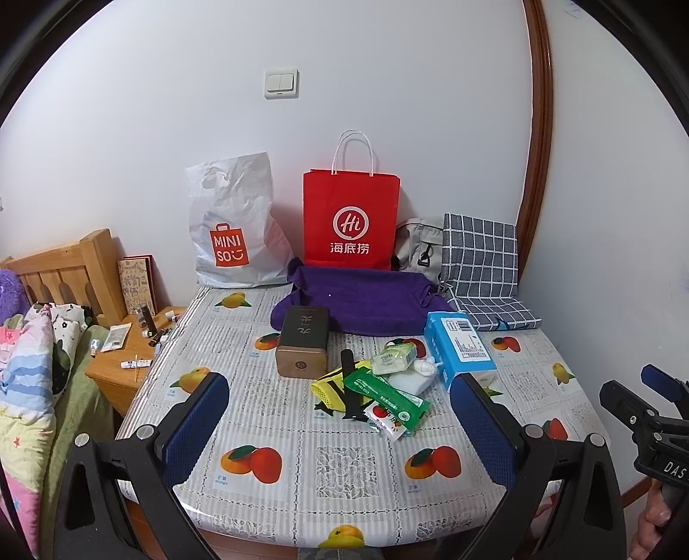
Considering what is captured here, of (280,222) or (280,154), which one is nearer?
(280,154)

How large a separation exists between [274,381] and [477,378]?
343 millimetres

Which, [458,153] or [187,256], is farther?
[187,256]

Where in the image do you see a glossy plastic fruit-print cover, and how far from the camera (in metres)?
(345,465), 0.300 metres

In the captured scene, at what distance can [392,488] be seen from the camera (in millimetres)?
271

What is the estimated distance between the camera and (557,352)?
48.9cm

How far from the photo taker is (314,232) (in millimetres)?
635

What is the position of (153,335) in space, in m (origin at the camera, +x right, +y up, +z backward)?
(-0.600, -0.117, -0.694)

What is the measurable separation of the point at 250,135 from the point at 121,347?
75.9 centimetres

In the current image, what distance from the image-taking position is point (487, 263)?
24.93 inches

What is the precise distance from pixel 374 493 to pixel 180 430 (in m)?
0.30

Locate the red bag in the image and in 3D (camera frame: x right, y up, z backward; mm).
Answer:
[350,224], at (24, 180, -622)

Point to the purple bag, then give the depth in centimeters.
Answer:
(366, 302), 61.7 centimeters

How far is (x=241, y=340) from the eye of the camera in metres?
0.49

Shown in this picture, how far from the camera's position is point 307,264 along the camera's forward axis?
0.69 m

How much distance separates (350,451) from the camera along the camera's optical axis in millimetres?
319

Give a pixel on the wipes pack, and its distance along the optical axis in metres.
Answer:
[390, 394], 0.361 metres

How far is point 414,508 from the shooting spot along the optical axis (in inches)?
9.61

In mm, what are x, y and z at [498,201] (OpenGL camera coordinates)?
(522, 321, -717)

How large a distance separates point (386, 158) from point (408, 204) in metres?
0.15

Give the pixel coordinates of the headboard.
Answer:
(65, 276)

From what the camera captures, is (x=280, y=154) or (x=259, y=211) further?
(x=280, y=154)
